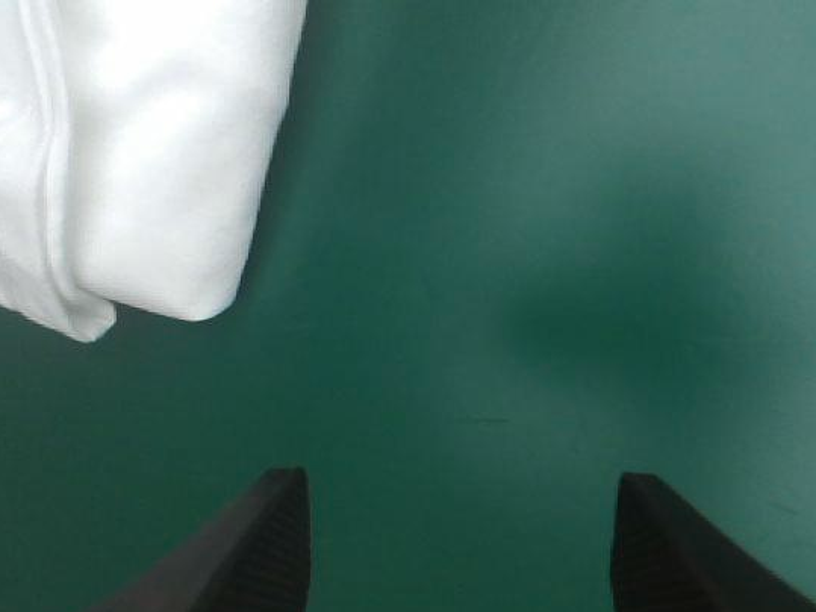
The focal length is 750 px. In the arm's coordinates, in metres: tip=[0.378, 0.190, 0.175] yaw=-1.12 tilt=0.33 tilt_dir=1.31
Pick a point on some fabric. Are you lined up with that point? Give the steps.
Fabric: at (126, 117)
Going straight down, the gripper lands at: (539, 399)
Gap right in the image ≈ -0.097 m
Gap up in the image ≈ 0.071 m
Image right, in the arm's axes = (cos(yaw), sin(yaw)) = (cos(-1.12), sin(-1.12)) = (0.436, -0.900)
Image up, in the arm's axes = (-sin(yaw), cos(yaw)) = (0.900, 0.436)
Move = gap right × image right + gap up × image up = -0.097 × (0.436, -0.900) + 0.071 × (0.900, 0.436) = (0.022, 0.118) m
Target = tip + move = (0.378, 0.190) + (0.022, 0.118) = (0.400, 0.308) m
Distance to move = √(0.022² + 0.118²) = 0.120 m
Lined up (within 0.02 m)? 0.120 ≥ 0.02, so no
